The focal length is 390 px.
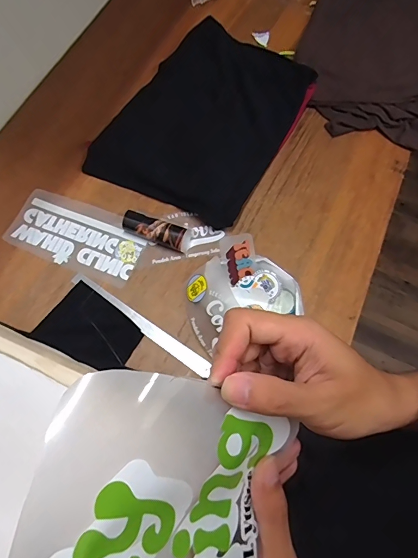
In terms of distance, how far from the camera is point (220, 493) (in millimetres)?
212

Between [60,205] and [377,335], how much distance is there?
129.7 centimetres

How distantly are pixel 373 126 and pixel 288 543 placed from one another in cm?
92.8

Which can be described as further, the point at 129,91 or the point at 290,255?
the point at 129,91

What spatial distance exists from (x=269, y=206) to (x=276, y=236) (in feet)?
0.243

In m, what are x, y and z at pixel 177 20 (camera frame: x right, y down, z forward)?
(-0.086, -0.696, 1.048)

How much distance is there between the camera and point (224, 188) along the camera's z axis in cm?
84.1

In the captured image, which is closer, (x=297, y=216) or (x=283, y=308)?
(x=283, y=308)

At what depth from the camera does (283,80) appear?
930 mm

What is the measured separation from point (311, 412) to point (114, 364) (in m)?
0.543

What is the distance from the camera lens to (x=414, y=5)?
3.301 ft

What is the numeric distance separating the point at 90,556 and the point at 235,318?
0.125m

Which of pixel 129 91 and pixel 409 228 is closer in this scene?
pixel 129 91

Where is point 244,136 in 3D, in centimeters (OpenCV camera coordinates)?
(8.0, -32.4, 88.3)

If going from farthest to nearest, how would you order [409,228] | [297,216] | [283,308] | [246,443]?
[409,228]
[297,216]
[283,308]
[246,443]

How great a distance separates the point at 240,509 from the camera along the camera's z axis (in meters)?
0.225

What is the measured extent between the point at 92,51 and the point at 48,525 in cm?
107.0

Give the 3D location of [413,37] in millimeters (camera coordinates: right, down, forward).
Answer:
(539, -637, 1024)

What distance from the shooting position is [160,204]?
0.834 meters

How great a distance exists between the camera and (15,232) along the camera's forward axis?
81.3cm

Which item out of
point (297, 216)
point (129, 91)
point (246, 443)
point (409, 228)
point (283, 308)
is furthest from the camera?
point (409, 228)

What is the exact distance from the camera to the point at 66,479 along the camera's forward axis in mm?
159

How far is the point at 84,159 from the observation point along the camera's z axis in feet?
2.865
